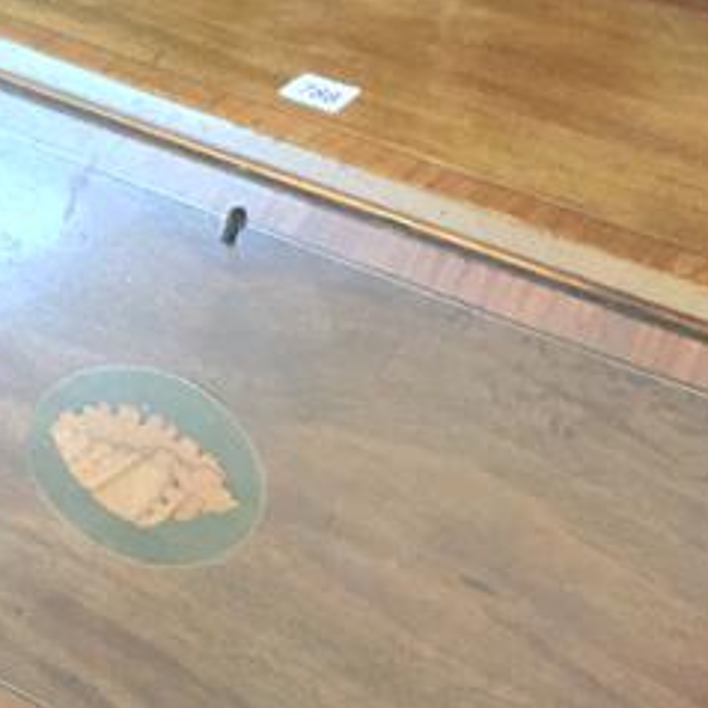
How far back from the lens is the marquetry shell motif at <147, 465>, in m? 1.422 metres
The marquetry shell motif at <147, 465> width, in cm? 12.0 centimetres
